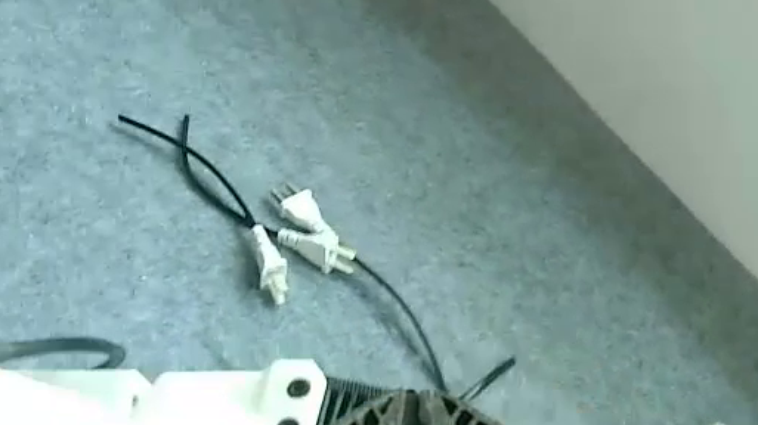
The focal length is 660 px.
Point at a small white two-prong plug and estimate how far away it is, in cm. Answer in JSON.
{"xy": [272, 264], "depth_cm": 39.0}
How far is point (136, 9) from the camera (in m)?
0.507
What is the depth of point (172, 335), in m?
0.370
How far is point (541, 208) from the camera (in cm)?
50.9
